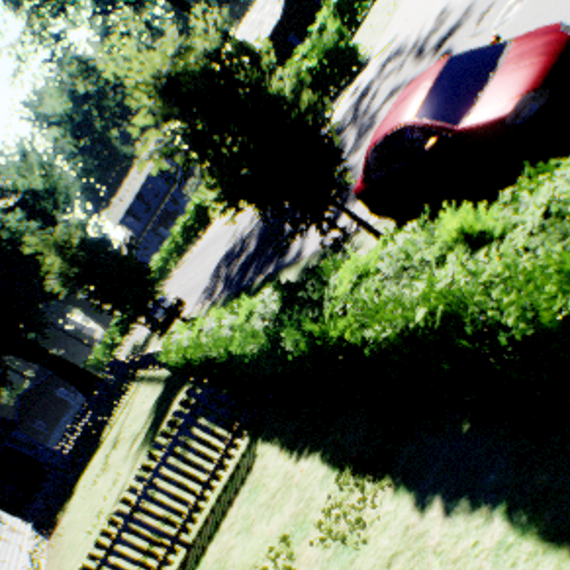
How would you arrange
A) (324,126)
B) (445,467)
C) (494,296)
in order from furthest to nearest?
(324,126), (445,467), (494,296)

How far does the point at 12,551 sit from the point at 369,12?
3814 centimetres

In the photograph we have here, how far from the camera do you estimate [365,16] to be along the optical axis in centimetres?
4539

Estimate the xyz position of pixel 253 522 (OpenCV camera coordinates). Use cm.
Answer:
(-51, 394, 994)

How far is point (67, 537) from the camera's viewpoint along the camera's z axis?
87.7ft

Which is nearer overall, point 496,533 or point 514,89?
point 496,533

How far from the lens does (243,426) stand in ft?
41.9

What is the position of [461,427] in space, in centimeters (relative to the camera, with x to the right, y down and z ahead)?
(193, 157, 652)

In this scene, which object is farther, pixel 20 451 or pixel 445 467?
pixel 20 451

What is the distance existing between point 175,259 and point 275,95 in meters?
61.1

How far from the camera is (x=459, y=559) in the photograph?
17.2 feet

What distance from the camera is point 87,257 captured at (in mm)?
28618

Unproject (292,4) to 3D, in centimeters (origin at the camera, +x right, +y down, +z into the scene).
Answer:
(100, -2070, 5293)

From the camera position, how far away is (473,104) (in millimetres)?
9152

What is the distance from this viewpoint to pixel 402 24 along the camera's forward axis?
92.7 ft

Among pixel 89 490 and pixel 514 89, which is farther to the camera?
pixel 89 490

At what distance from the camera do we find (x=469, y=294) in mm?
4429

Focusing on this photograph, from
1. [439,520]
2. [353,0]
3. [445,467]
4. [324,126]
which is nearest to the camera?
[439,520]

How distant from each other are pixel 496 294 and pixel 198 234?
2437 inches

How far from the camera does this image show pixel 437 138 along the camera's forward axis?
30.8 feet

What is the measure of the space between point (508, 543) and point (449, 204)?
22.2ft

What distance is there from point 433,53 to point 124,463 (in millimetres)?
18390

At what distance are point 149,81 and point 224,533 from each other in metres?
7.49
